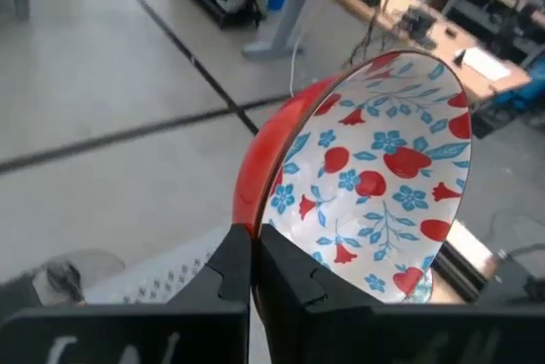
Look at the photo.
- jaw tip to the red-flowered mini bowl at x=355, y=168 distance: 3.3 in
